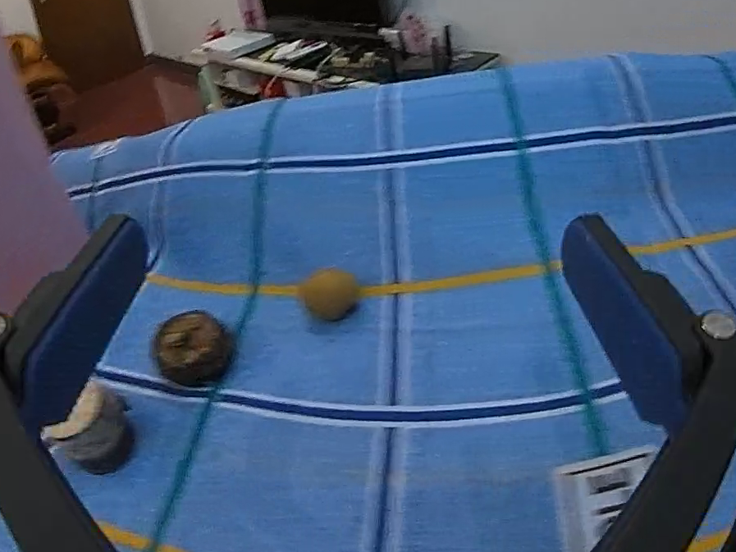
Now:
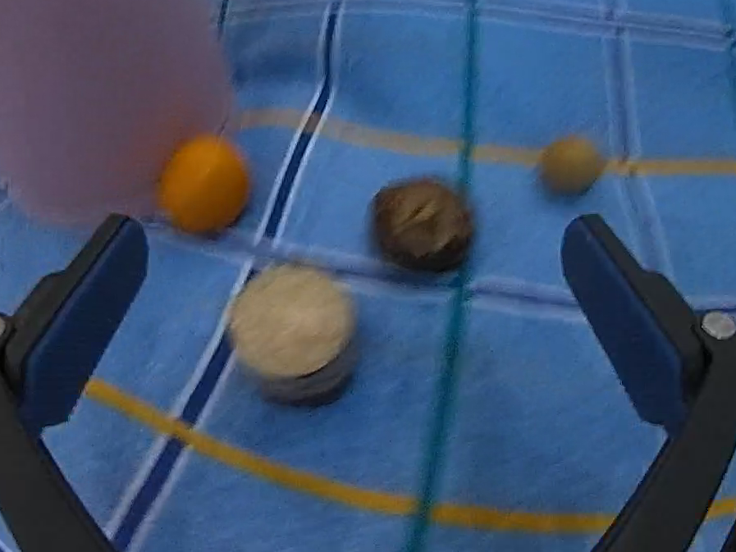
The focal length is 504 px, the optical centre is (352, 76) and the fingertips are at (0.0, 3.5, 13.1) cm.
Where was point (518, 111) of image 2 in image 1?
[298, 250]
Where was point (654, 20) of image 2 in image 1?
[429, 152]
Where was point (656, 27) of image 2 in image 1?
[432, 156]
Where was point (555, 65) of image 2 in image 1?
[334, 205]
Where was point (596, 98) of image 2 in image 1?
[369, 229]
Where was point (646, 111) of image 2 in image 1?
[418, 235]
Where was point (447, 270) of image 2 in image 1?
[206, 380]
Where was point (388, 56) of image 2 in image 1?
[200, 214]
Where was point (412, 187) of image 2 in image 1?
[185, 315]
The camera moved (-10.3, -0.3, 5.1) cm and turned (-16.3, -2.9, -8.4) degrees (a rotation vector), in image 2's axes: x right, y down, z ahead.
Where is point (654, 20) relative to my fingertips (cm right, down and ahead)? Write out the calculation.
Match in image 1: (429, 152)
Lens distortion: too large to triangulate
Estimated depth ≈ 23.7 cm
Right of the camera ≈ 16.4 cm
Down from the camera ≈ -3.1 cm
Offset = (right, down, depth) - fingertips = (16.4, -3.1, 23.7) - (0.0, 3.5, 13.1) = (16.4, -6.6, 10.6) cm
Between the fingers? no
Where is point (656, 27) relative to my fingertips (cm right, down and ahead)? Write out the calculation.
Match in image 1: (432, 156)
Lens distortion: too large to triangulate
Estimated depth ≈ 23.5 cm
Right of the camera ≈ 16.4 cm
Down from the camera ≈ -2.7 cm
Offset = (right, down, depth) - fingertips = (16.4, -2.7, 23.5) - (0.0, 3.5, 13.1) = (16.4, -6.2, 10.4) cm
Between the fingers? no
